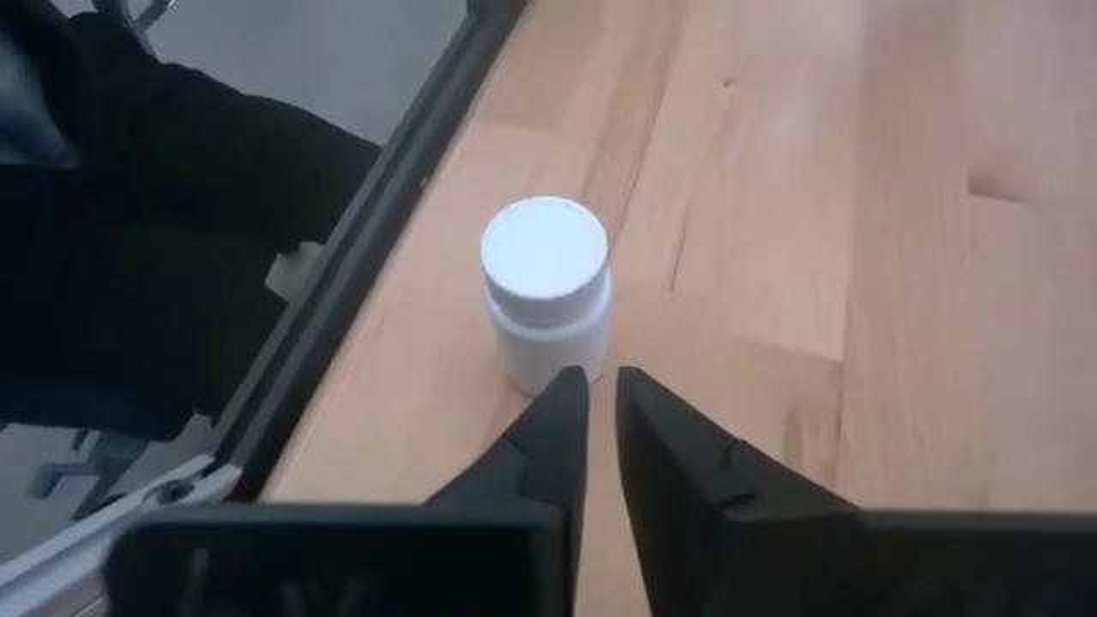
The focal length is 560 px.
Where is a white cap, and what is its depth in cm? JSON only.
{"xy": [542, 242], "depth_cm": 16.2}
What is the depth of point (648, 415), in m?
0.08
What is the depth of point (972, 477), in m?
0.19
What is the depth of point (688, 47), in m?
0.32
